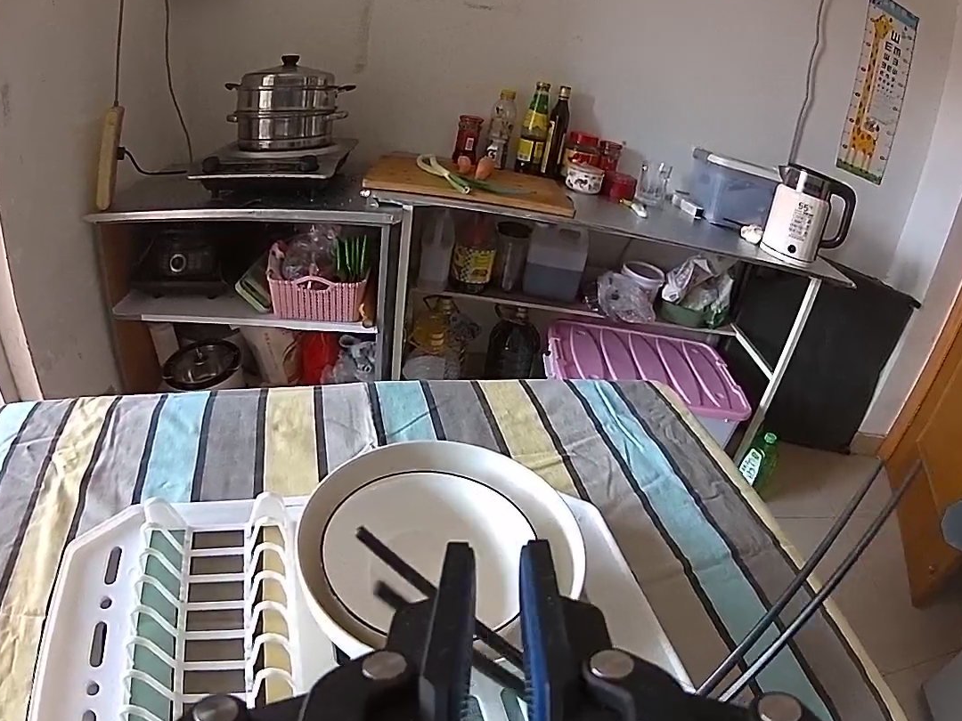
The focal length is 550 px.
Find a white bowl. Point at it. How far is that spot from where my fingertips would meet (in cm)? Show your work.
Where the fingertips would meet: pixel (492, 559), depth ≈ 13.1 cm
White bowl: pixel (419, 497), depth ≈ 31.8 cm
Ahead = object depth - fingertip depth = 31.8 - 13.1 = 18.7 cm
Right of the fingertips ≈ -4.3 cm
Down from the fingertips ≈ 1.2 cm
Straight-line distance = sqrt(ahead^2 + right^2 + down^2) = sqrt(18.7^2 + (-4.3)^2 + 1.2^2) = 19.2 cm
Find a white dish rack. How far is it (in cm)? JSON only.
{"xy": [177, 605], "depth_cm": 28.9}
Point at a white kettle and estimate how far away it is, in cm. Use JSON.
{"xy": [805, 196], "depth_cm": 105.0}
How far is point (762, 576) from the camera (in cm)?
39.2
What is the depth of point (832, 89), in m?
1.253
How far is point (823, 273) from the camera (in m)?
1.134
